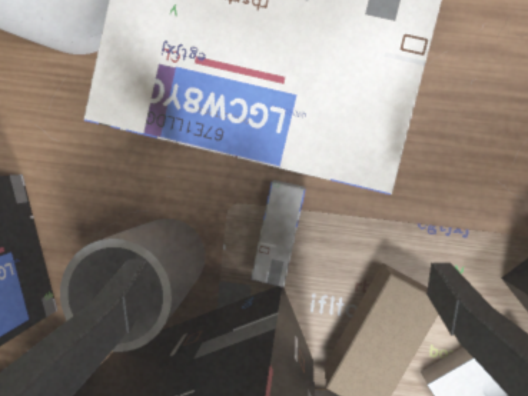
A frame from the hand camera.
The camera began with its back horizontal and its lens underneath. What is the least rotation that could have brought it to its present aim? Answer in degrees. 9 deg
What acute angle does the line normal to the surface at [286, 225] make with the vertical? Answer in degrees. 0 deg
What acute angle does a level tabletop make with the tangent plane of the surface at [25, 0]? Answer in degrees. 90 deg
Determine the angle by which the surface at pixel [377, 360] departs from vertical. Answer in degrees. 90 deg
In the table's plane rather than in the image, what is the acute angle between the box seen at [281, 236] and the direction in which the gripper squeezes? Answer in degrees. 78 deg
